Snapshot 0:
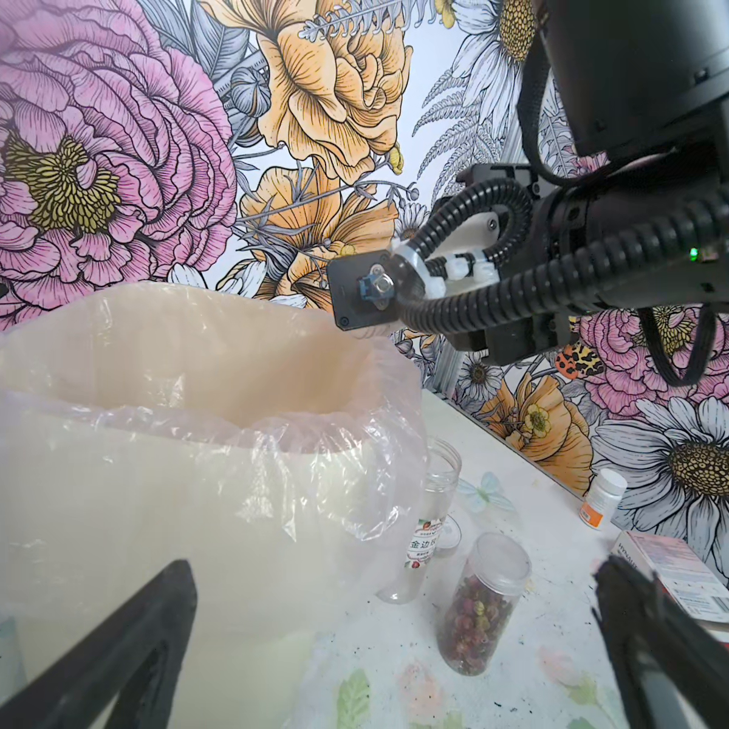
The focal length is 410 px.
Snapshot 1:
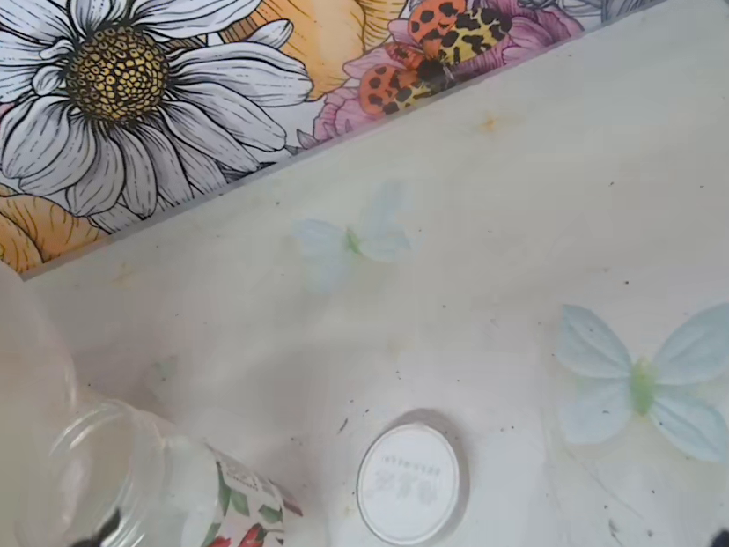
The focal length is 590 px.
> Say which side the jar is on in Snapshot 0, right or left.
right
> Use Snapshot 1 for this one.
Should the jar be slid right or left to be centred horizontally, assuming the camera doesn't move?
right
